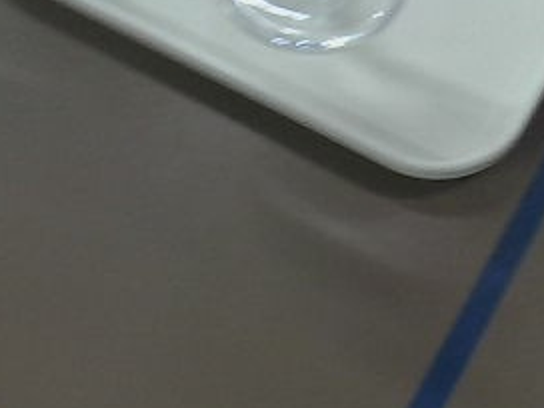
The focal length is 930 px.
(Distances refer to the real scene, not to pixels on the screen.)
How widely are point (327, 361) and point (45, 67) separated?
0.148 meters

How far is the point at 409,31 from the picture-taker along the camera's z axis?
0.340m

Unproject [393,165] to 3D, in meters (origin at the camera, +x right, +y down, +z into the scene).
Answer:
(0.041, -0.013, 0.313)

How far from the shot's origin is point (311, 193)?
1.040ft

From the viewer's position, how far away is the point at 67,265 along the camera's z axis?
0.312m

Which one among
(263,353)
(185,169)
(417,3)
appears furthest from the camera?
(417,3)

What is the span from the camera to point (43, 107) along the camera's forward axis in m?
0.340

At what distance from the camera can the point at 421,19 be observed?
1.124ft

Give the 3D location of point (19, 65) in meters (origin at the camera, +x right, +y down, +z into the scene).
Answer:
(-0.088, -0.048, 0.349)

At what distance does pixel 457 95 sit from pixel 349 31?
4.6 cm

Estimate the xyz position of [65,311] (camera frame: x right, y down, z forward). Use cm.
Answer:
(-6.5, 3.4, 30.5)

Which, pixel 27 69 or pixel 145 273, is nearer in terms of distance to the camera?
pixel 145 273

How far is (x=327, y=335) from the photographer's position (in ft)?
0.965

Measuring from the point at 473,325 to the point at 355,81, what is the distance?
0.098 m

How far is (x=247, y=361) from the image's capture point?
292 mm

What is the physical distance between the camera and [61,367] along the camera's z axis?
29.7 cm

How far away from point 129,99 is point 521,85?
0.138 metres

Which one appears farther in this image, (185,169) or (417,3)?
(417,3)

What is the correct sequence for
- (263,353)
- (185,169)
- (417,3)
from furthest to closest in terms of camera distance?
1. (417,3)
2. (185,169)
3. (263,353)

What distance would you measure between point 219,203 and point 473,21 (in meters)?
0.115

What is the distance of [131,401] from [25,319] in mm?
45

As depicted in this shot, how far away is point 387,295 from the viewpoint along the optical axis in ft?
0.979

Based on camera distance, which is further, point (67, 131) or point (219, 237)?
point (67, 131)
